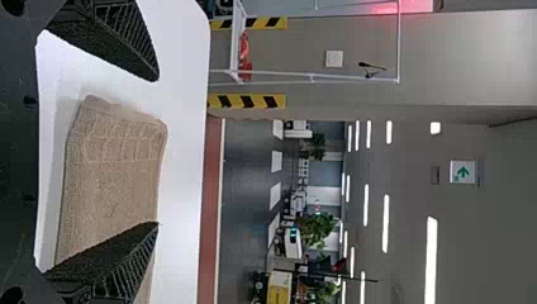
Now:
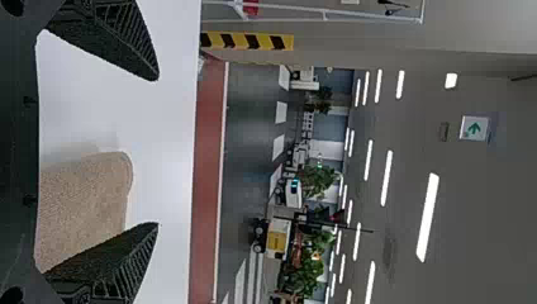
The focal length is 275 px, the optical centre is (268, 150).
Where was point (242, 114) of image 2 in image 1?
[238, 165]
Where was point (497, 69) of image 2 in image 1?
[474, 118]
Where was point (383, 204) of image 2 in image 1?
[385, 251]
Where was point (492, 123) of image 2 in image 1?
[478, 167]
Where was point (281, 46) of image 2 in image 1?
[274, 104]
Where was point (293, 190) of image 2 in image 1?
[292, 240]
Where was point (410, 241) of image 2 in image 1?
[417, 291]
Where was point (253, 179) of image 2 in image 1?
[252, 229]
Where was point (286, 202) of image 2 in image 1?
[286, 252]
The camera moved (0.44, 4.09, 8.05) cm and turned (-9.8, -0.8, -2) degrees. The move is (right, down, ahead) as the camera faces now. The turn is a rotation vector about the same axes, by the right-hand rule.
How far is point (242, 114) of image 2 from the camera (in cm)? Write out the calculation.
Same point in image 1: (238, 165)
Lens distortion: small
Without the rotation = (238, 165) rotated by (9.8, 0.8, 2) degrees = (242, 117)
Shift in y = 117 - 114 = 3 px, too small to triangulate
Depth by eye: about 388.1 cm
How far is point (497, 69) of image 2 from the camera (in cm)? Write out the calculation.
Same point in image 1: (474, 118)
Lens distortion: small
Without the rotation = (474, 118) rotated by (9.8, 0.8, 2) degrees = (489, 76)
Shift in x = 489 - 497 = -8 px, too small to triangulate
Depth by eye: about 209.0 cm
